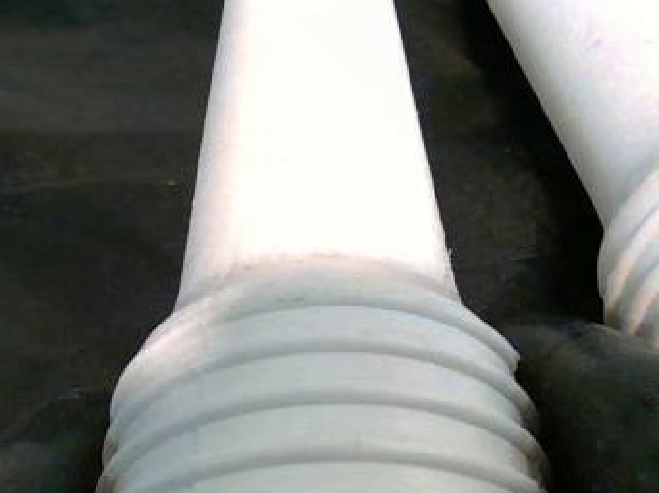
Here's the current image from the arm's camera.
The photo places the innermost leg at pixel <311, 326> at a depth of 73 millimeters.
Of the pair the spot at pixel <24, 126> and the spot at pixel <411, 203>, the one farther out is the spot at pixel <24, 126>.
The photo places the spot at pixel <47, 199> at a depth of 147 millimeters.
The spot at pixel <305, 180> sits 99 millimeters from the camera.
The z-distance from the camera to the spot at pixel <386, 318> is 74 millimeters.
